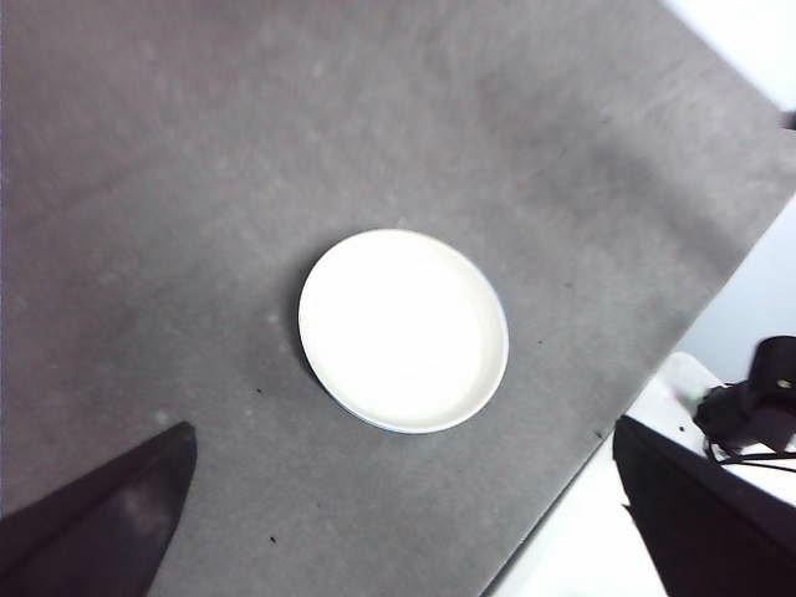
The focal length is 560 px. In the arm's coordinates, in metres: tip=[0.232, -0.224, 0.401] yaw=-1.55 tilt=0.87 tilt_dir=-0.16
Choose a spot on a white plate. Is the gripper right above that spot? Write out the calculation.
White plate: pixel (402, 320)
Where the gripper would land: (315, 557)
Error right in the image ≈ 0.069 m
Error up in the image ≈ 0.210 m
Image right, in the arm's axes = (cos(yaw), sin(yaw)) = (cos(-1.55), sin(-1.55)) = (0.021, -1.000)
Image up, in the arm's axes = (-sin(yaw), cos(yaw)) = (1.000, 0.021)
Move = error right × image right + error up × image up = 0.069 × (0.021, -1.000) + 0.210 × (1.000, 0.021) = (0.211, -0.065) m
New position = tip + move = (0.232, -0.224) + (0.211, -0.065) = (0.443, -0.289) m
Length of the move = √(0.211² + (-0.065)²) = 0.221 m
Lined up (within 0.02 m)? 0.221 ≥ 0.02, so no
